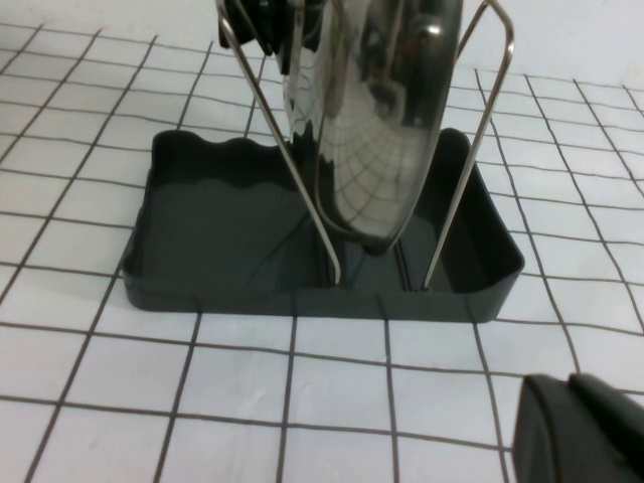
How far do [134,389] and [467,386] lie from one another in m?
0.167

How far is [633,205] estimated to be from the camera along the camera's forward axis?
465mm

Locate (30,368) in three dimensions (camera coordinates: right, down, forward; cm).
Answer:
(-13.7, 5.4, 29.1)

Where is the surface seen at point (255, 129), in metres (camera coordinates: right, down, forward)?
(-0.049, -0.096, 0.467)

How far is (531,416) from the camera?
108mm

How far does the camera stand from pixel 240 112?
0.481 m

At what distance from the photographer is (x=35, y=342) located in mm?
302

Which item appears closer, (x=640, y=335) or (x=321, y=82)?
(x=321, y=82)

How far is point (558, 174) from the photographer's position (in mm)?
482

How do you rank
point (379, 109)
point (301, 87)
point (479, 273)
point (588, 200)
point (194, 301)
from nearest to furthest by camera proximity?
point (379, 109) → point (301, 87) → point (194, 301) → point (479, 273) → point (588, 200)

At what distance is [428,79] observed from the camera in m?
0.208

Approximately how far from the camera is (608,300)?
15.12 inches

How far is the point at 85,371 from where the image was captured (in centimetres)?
29.4

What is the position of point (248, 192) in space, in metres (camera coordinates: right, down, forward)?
(-0.048, -0.042, 0.409)

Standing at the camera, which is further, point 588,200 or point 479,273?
point 588,200

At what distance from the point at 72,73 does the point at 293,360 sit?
318 mm

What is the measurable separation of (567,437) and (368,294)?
23.7cm

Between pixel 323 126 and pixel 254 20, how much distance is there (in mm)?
64

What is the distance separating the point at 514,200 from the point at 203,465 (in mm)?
296

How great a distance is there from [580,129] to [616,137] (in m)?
0.032

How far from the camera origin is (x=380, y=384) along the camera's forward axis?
313 millimetres

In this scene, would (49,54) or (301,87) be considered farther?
(49,54)

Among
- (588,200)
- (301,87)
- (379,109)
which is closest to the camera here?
(379,109)
